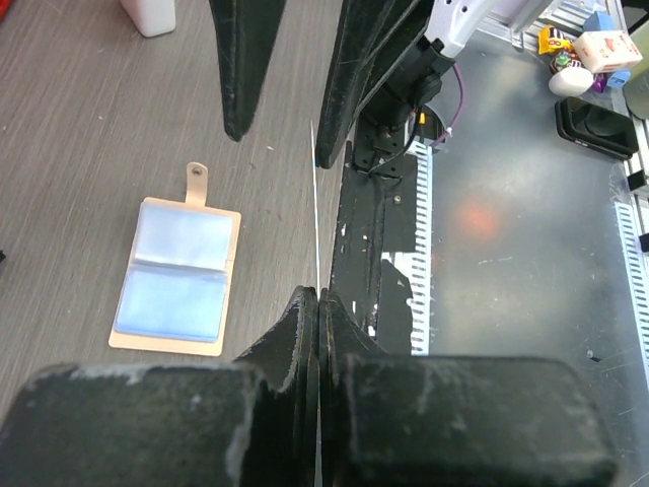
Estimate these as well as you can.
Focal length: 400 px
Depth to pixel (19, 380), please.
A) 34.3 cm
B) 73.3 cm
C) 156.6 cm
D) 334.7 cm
A)
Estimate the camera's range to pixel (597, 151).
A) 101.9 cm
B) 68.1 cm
B)
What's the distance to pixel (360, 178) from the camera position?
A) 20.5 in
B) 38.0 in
A)
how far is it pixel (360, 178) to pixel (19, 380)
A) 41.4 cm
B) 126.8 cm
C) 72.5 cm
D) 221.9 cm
A)
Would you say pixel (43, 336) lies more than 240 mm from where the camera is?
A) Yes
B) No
A)
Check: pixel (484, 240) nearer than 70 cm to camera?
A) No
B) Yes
B)
